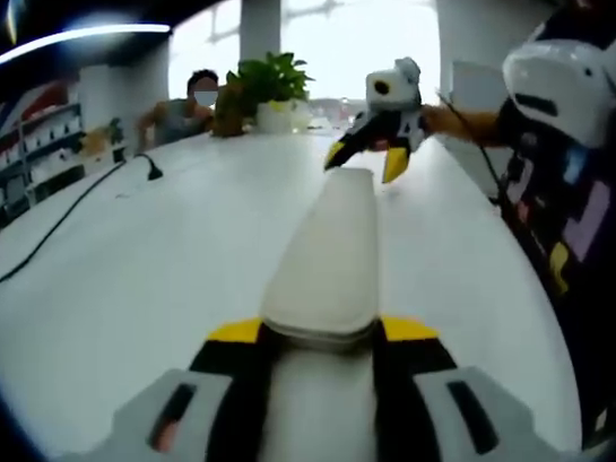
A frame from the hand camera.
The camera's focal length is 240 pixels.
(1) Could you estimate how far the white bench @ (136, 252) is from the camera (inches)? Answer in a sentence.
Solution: It's 7.5 in away.
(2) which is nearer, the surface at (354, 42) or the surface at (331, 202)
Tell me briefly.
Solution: Closer: the surface at (331, 202)
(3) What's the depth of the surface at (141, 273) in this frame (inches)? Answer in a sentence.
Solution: The surface at (141, 273) sits about 6.4 in away.
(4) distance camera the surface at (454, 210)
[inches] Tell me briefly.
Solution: 9.5 in or so.
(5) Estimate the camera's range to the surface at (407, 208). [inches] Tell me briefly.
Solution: Close to 9.9 in.
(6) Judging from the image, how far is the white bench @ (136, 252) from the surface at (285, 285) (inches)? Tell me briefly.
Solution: Looks like 6.9 in.
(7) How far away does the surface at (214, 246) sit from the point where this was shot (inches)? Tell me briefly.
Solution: 7.9 in from the camera.
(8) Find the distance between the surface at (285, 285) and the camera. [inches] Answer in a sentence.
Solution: Its depth is about 4.6 in.
